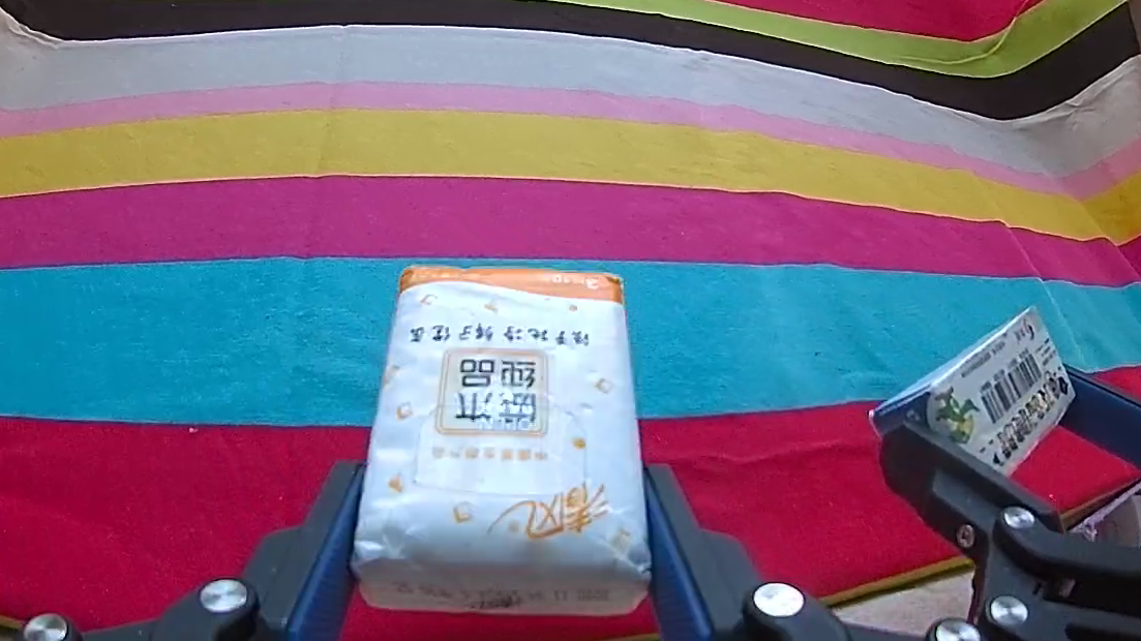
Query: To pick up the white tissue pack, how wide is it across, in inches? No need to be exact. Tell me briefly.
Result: Somewhere near 2 inches.
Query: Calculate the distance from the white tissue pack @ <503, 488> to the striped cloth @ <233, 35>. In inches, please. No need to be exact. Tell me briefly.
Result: Roughly 12 inches in a straight line.
